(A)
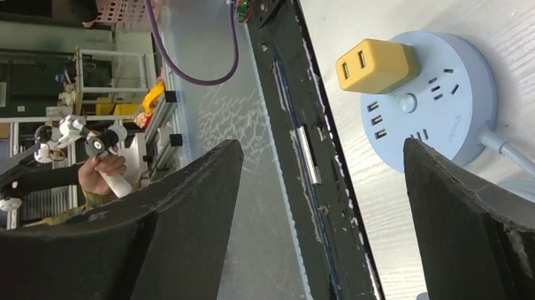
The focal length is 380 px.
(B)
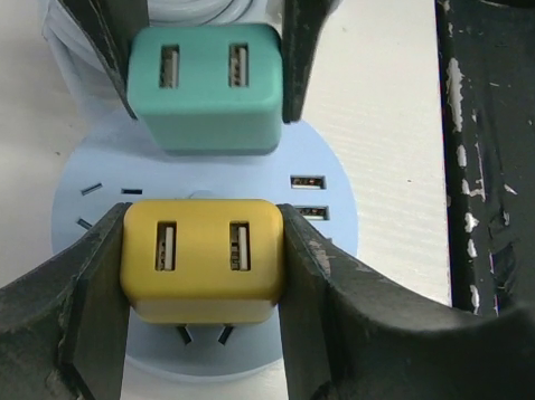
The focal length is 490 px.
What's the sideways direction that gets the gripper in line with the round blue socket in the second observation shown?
Left
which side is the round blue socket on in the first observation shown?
Right
